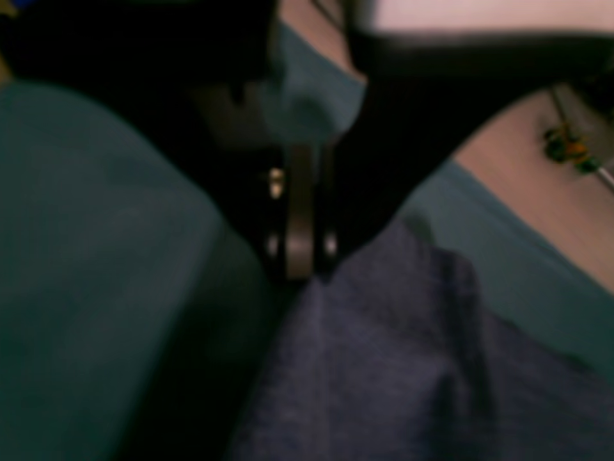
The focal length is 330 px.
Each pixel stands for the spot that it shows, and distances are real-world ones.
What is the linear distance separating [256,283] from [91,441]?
0.07m

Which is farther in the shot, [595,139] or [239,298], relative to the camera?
[595,139]

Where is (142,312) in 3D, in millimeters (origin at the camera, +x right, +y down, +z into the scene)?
(-54, 27, 110)

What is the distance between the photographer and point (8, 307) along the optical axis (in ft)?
0.31

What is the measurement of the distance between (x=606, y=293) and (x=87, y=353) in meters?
0.42

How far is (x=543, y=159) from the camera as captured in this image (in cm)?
44.7

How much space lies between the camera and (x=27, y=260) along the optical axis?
0.333 ft

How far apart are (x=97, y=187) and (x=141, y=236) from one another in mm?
23

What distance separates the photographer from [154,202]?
0.13m

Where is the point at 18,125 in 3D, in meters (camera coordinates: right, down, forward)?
(-0.100, -0.036, 0.119)

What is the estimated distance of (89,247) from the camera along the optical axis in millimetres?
111

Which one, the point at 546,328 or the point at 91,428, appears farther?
the point at 546,328

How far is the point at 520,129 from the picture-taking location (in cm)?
46.2

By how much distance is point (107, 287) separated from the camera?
0.11 meters

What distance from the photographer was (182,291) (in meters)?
0.12

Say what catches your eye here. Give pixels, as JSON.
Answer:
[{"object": "fabric", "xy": [410, 358]}]

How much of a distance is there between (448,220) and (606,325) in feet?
0.59
